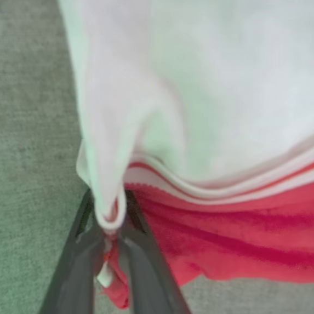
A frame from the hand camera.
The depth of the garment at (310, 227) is 9.4cm.
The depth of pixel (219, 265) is 9.3cm.
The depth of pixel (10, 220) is 7.5cm.
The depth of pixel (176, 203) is 8.4cm.
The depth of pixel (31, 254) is 8.0cm.
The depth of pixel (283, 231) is 9.3cm.
